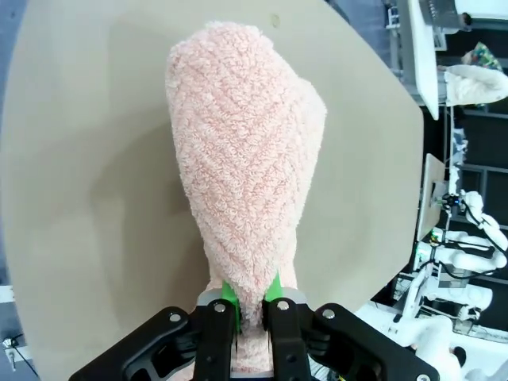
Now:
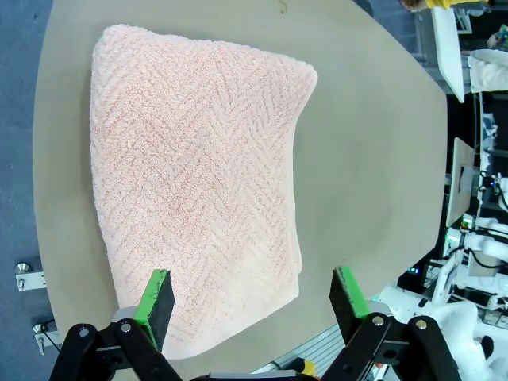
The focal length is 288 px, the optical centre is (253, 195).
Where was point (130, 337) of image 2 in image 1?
on the gripper
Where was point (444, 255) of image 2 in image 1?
[415, 268]
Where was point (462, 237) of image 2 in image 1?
[433, 251]
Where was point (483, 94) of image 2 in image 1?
[455, 109]
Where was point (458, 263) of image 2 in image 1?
[428, 276]
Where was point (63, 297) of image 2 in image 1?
[38, 337]
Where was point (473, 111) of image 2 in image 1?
[444, 126]
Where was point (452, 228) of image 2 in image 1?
[423, 242]
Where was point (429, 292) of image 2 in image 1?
[400, 305]
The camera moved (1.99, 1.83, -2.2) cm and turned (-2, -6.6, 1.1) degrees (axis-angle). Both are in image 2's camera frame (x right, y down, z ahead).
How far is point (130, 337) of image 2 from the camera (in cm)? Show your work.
In image 1: it moves with the camera, so can't triangulate
Estimated depth ≈ 8.0 cm
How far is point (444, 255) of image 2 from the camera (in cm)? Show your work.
In image 1: (415, 268)
Lens distortion: too large to triangulate
Estimated depth ≈ 167.9 cm
